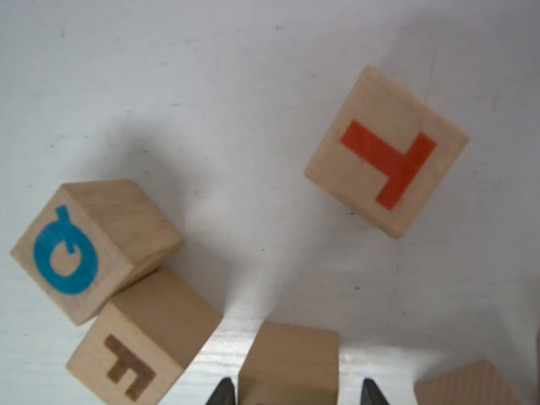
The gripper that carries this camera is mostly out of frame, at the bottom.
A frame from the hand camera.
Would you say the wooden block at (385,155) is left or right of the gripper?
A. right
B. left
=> A
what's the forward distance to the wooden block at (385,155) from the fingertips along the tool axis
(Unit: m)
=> 0.010 m
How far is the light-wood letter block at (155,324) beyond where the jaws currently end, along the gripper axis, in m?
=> 0.008 m
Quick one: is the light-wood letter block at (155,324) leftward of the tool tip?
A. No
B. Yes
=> B
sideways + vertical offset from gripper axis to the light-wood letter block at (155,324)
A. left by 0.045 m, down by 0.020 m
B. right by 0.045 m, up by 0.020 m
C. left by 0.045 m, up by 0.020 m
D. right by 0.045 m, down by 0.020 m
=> C
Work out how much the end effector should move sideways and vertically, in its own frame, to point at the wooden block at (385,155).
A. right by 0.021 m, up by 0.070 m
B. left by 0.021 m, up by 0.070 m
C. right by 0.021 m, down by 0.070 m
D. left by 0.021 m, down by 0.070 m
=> A
